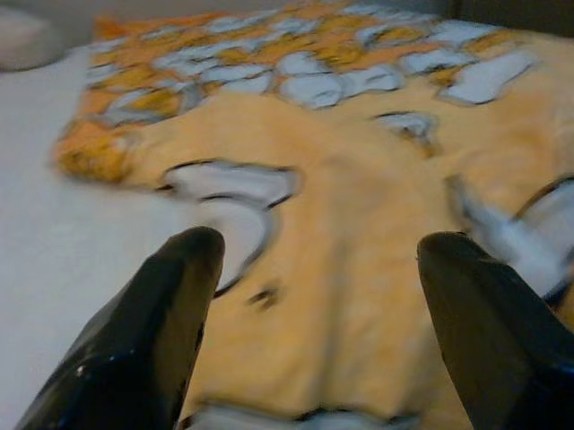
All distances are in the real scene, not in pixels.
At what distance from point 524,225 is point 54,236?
0.44 metres

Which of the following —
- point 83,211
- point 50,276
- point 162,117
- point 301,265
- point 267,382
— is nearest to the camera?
point 267,382

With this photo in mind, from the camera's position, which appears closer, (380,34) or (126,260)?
(126,260)

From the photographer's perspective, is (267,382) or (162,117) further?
(162,117)

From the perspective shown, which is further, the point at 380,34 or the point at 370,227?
the point at 380,34

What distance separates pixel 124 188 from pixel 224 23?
79.8cm

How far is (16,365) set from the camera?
273 mm

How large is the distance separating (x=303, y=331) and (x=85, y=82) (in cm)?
77.2

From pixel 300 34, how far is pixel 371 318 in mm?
769

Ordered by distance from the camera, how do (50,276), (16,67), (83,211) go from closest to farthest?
(50,276)
(83,211)
(16,67)

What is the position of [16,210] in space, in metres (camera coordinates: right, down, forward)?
(-0.319, -0.008, 0.422)

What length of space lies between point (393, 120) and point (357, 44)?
359 mm

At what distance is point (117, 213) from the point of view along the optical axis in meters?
0.39

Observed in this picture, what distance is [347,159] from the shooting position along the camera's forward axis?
0.30 m

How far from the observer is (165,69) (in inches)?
29.62

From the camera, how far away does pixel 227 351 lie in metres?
0.25

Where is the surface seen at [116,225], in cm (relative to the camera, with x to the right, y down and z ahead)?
(-17.9, 0.9, 37.3)

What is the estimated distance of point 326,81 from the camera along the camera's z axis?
57.8 cm

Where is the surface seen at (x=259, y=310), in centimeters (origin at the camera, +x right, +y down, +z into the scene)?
(-2.2, 6.7, 26.0)

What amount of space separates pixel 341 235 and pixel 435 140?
0.20 m

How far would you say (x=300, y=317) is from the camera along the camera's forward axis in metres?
0.26

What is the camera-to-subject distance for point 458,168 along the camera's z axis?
33.6 centimetres

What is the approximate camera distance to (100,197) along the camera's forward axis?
0.42m
